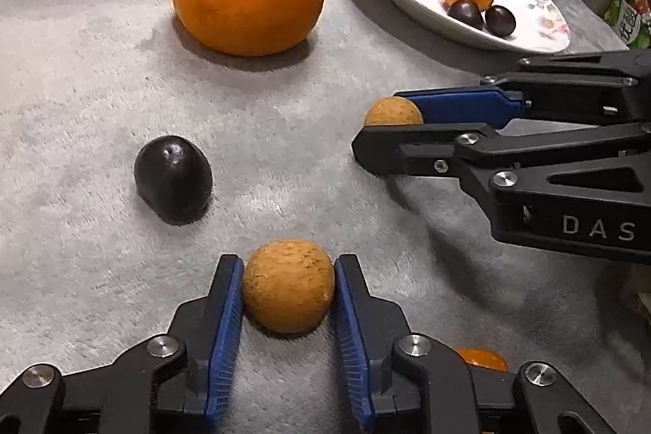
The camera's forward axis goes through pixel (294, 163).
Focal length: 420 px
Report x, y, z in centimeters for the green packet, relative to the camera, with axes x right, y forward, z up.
65.1, 56.4, 26.7
